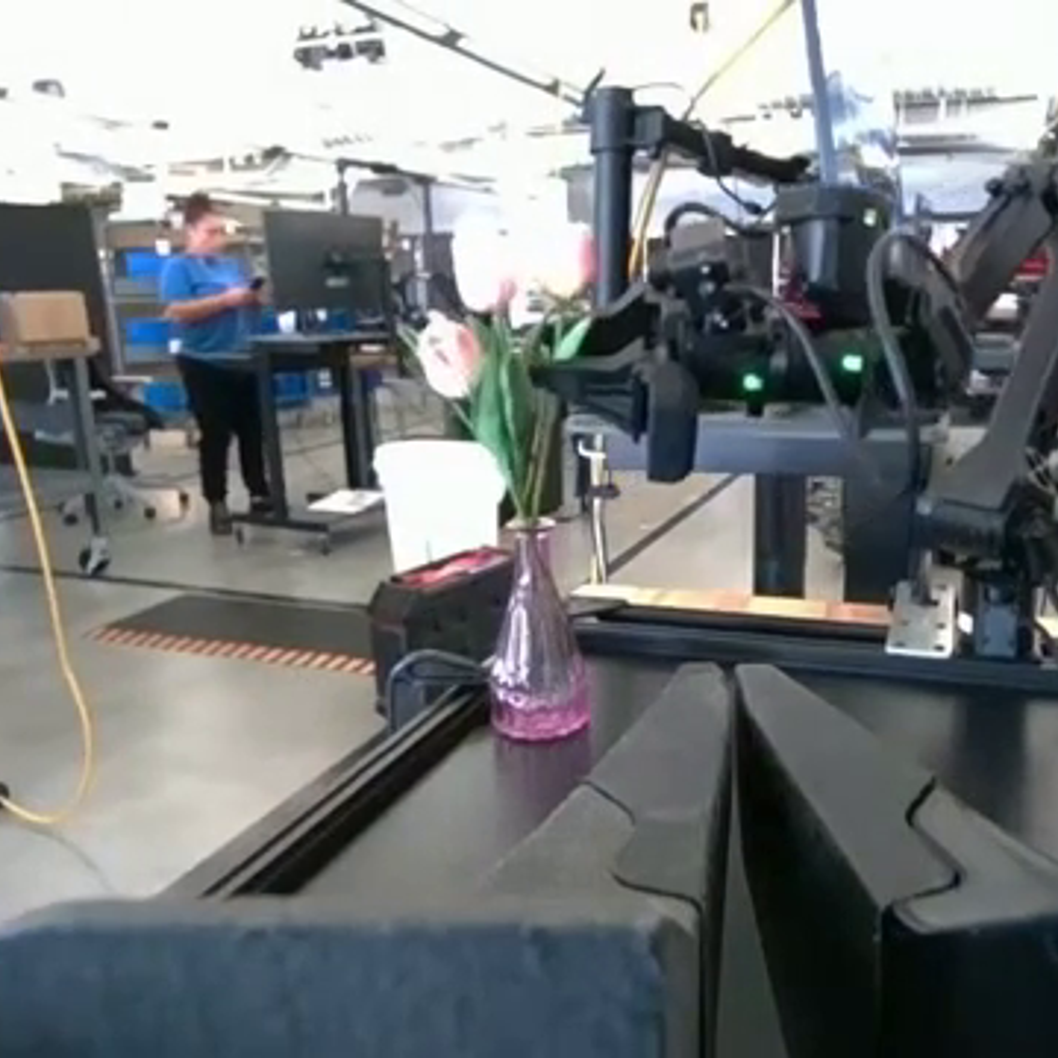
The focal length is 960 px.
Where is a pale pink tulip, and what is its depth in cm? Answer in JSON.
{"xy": [445, 342], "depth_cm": 54.2}
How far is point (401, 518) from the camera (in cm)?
336.3
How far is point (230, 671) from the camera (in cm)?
296.8
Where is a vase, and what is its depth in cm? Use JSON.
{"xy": [536, 665], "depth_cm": 62.8}
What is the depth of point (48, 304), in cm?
366.5
